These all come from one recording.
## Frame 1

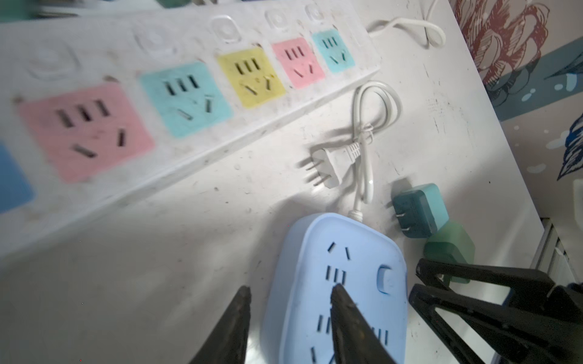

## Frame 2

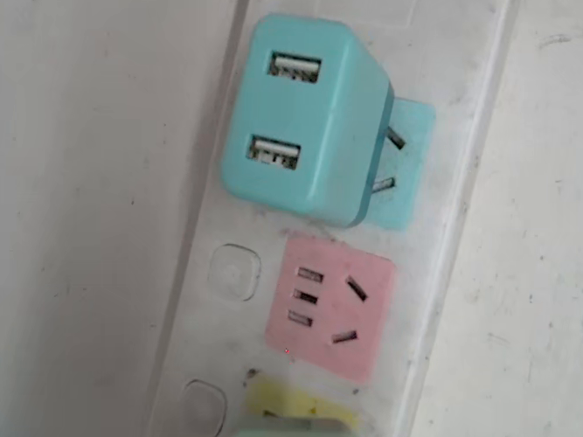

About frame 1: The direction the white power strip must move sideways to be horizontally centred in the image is right.
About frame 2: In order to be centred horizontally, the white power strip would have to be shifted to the left.
